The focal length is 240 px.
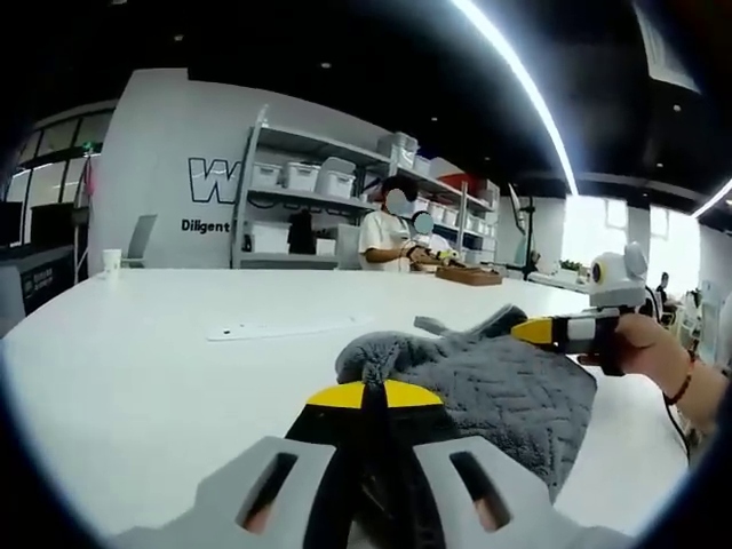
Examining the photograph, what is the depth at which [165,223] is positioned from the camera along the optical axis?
5.555 ft

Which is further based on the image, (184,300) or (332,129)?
(332,129)

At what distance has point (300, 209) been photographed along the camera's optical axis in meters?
2.589

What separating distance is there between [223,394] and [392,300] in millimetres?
510

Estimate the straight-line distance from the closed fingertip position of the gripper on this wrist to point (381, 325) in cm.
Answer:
31.5

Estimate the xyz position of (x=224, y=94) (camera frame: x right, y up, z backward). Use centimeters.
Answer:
(-156.6, 193.9, -170.1)

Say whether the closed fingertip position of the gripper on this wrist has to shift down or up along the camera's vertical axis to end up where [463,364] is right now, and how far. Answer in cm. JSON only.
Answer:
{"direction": "down", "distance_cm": 2.3}

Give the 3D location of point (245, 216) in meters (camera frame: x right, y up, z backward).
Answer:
(-1.295, 0.599, -2.229)

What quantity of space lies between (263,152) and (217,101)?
877 millimetres

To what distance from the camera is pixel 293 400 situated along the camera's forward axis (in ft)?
0.634

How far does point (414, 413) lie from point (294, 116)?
3.060m

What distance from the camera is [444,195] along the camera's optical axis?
12.015 feet

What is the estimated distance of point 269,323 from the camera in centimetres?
37.4

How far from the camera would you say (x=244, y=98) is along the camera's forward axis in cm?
186.3

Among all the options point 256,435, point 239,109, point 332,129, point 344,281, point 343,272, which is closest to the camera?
point 256,435

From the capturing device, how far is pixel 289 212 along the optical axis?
8.309 ft

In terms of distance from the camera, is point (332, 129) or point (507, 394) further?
point (332, 129)

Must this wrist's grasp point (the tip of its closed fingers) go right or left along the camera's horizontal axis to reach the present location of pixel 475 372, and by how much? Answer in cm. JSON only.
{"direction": "right", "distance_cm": 8.4}

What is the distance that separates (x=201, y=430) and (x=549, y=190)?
6186 millimetres

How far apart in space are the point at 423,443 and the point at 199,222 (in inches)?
102.94

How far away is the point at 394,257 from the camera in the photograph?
1390 millimetres

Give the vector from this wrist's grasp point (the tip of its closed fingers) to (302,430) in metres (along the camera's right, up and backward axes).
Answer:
(-0.021, -0.004, 0.054)

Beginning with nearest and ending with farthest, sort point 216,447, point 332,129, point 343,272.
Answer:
point 216,447
point 343,272
point 332,129

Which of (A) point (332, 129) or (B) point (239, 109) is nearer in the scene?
(B) point (239, 109)

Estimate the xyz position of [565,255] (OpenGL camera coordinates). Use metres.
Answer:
(4.362, 0.422, -4.101)

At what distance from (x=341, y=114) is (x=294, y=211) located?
4.757 feet

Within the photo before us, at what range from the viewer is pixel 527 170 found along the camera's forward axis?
388.9 centimetres
